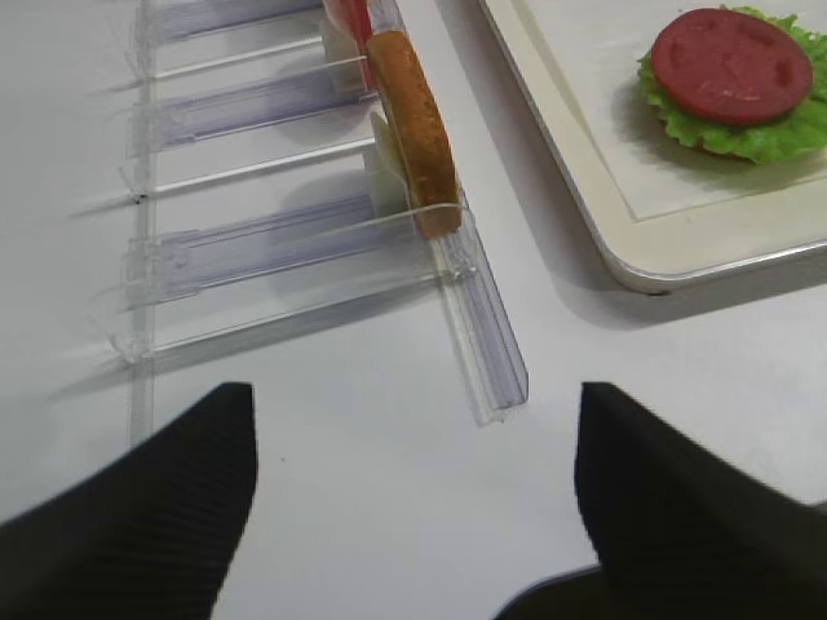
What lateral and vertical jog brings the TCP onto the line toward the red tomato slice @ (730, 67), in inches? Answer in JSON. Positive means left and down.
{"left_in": -6.9, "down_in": -2.0}
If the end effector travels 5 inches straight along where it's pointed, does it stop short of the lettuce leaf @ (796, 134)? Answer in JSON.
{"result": true}
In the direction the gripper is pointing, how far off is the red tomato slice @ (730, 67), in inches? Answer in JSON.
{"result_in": 10.4}
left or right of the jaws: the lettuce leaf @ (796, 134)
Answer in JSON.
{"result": "right"}
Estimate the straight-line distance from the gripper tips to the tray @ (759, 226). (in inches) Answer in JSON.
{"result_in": 10.4}
